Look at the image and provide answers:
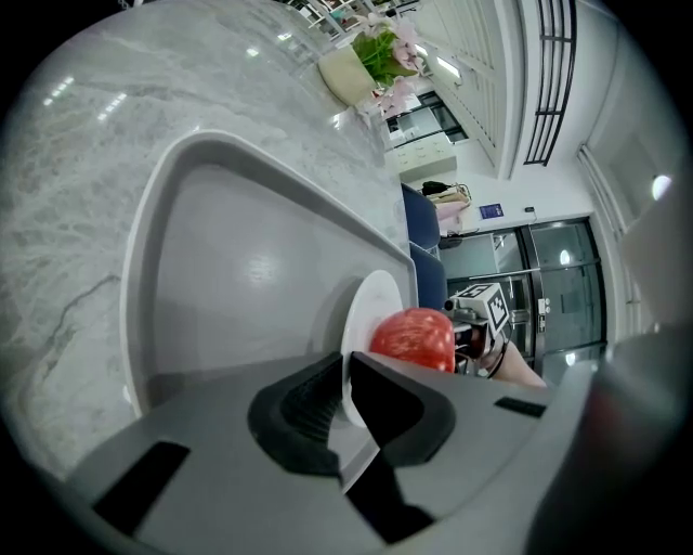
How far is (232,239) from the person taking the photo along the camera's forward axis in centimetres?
8.1

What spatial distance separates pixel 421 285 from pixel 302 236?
1.620 feet

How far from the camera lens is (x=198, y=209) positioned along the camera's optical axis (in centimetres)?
6.5

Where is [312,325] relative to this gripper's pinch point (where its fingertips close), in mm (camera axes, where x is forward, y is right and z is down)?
(18, -35, -13)

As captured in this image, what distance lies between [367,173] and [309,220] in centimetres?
22.4

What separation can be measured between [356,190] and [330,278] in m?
0.16

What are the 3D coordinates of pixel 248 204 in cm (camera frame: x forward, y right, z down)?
(9.0, -6.1, -4.5)

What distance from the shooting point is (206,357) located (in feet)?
0.20

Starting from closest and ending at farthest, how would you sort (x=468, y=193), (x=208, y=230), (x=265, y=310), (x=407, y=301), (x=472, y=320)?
(x=208, y=230), (x=265, y=310), (x=472, y=320), (x=407, y=301), (x=468, y=193)

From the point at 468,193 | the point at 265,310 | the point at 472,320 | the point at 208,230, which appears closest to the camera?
the point at 208,230

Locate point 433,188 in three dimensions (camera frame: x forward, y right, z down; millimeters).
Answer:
(2830, 1755, -1755)

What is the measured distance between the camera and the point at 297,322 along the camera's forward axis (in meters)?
0.12

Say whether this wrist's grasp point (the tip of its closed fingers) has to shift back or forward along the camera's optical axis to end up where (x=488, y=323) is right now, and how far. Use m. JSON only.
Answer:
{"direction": "forward", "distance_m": 0.082}

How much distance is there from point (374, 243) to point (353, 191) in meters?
0.09

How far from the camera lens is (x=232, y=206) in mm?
80

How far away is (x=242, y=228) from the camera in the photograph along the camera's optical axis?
0.282ft

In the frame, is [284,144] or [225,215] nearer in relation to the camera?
[225,215]

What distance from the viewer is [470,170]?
2839 millimetres

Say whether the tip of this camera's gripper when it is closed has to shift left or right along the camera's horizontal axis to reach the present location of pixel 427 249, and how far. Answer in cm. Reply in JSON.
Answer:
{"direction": "right", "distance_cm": 38.9}

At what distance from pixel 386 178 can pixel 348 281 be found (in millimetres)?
347

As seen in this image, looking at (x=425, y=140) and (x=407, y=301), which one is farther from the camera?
(x=425, y=140)

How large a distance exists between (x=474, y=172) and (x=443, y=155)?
2.771ft

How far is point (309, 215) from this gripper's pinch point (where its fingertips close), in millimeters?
116

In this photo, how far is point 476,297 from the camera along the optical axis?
0.22 meters

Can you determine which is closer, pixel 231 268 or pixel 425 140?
pixel 231 268

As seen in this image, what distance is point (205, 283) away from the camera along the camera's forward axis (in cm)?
6.7

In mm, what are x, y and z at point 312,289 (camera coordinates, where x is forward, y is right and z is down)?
(132, -28, 12)
